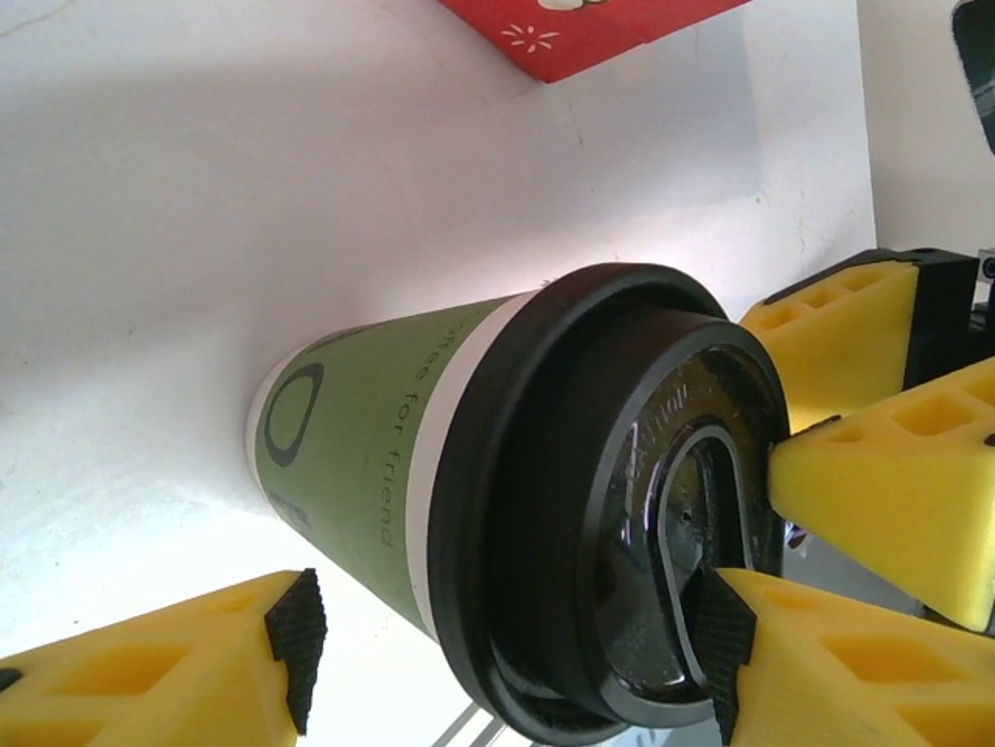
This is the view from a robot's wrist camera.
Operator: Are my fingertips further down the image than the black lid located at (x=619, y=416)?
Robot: Yes.
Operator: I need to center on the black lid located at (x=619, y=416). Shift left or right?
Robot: The black lid located at (x=619, y=416)? right.
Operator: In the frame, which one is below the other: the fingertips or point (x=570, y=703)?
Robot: Point (x=570, y=703) appears below the fingertips in the frame.
